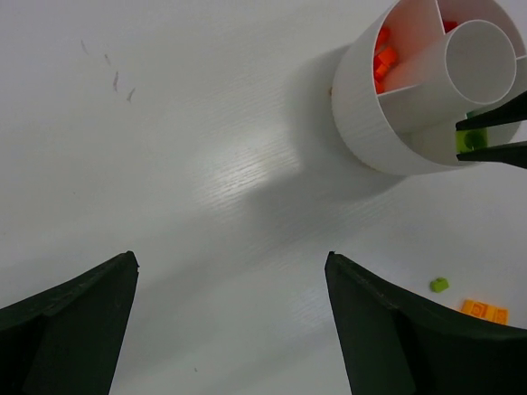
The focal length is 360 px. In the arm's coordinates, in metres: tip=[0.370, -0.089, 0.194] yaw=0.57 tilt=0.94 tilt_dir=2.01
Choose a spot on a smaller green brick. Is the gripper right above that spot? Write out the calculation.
Smaller green brick: pixel (439, 284)
Spot straight below the gripper: (202, 248)
Error right in the picture ≈ 0.255 m
Error up in the picture ≈ -0.042 m
Picture right, in the arm's axes = (cos(yaw), sin(yaw)) = (cos(0.57), sin(0.57)) = (0.842, 0.540)
Picture up, in the arm's axes = (-sin(yaw), cos(yaw)) = (-0.540, 0.842)
Move = error right × picture right + error up × picture up = 0.255 × (0.842, 0.540) + (-0.042) × (-0.540, 0.842) = (0.237, 0.102) m
Target = tip + move = (0.370, -0.089) + (0.237, 0.102) = (0.607, 0.013) m
Distance to move = √(0.237² + 0.102²) = 0.258 m
Lined up (within 0.02 m)? 0.258 ≥ 0.02, so no
